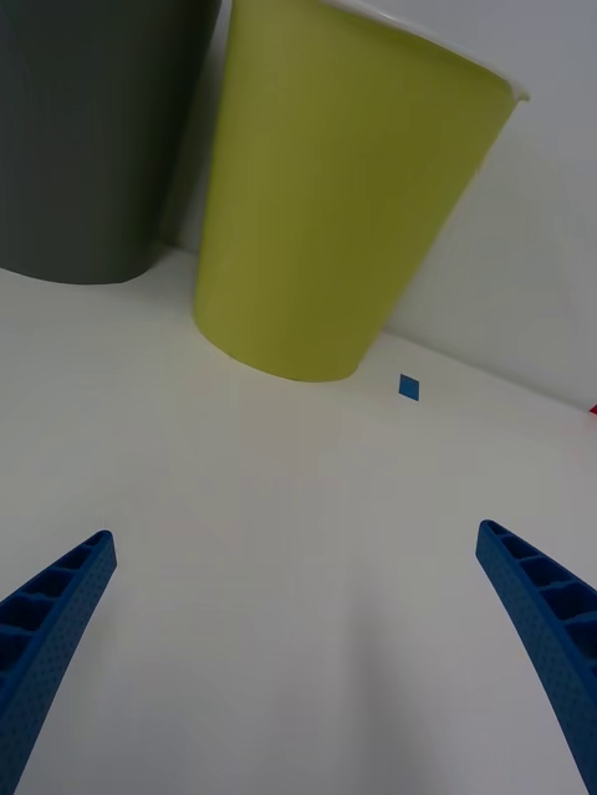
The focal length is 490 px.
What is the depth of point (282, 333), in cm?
35.8
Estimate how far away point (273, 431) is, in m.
0.32
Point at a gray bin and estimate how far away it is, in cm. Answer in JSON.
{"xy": [87, 138], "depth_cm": 32.3}
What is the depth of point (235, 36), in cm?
28.9
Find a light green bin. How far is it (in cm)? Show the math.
Location: (337, 200)
Edges: (212, 343), (397, 19)
Size in pixels = √((397 − 212)² + (343 − 19)²) = 373 px
Physical size ≈ 23.5 cm
Distance = focal length × physical size ÷ size in pixels = 490 × 23.5 ÷ 373 = 30.9 cm
